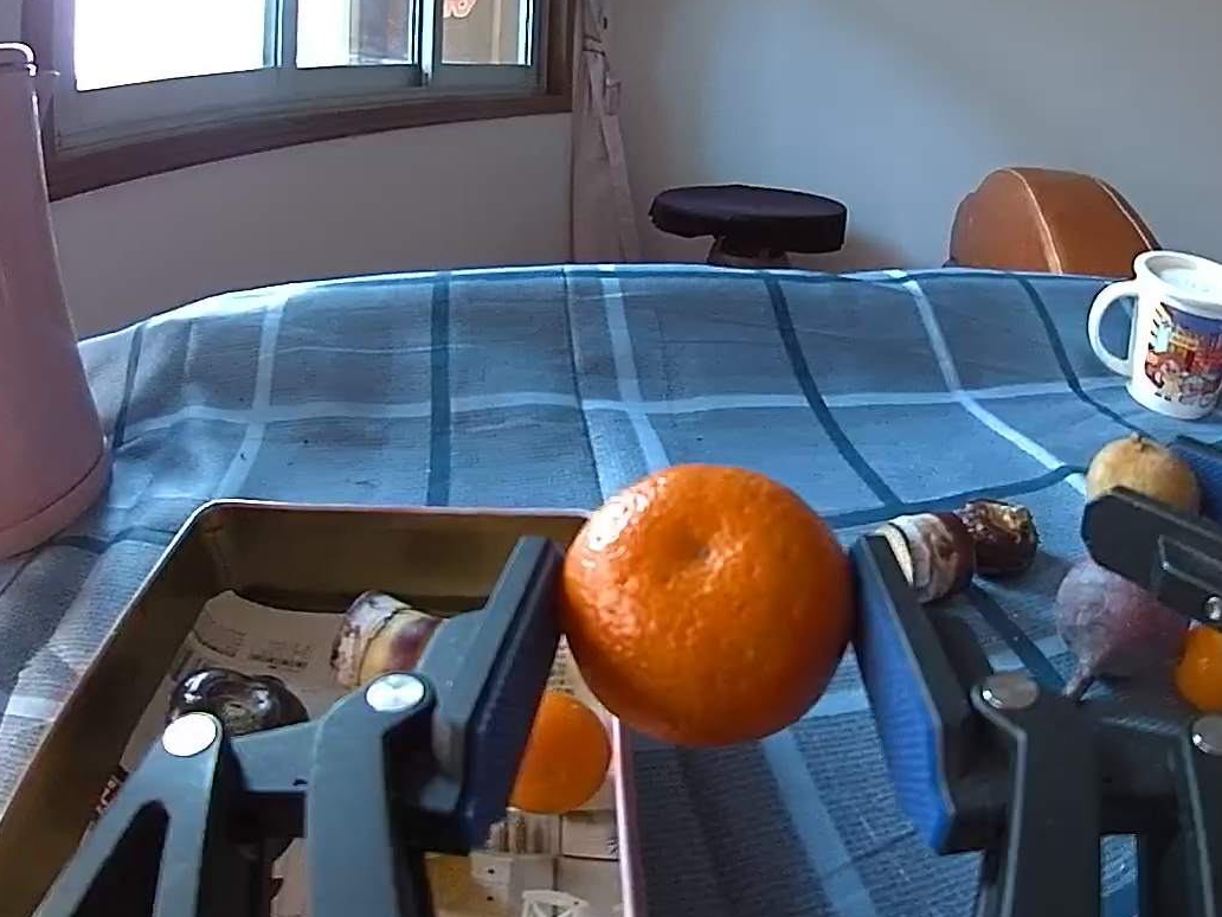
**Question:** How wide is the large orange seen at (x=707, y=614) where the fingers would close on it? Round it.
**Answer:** 4 cm

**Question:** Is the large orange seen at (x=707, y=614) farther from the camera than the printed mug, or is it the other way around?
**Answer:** the printed mug

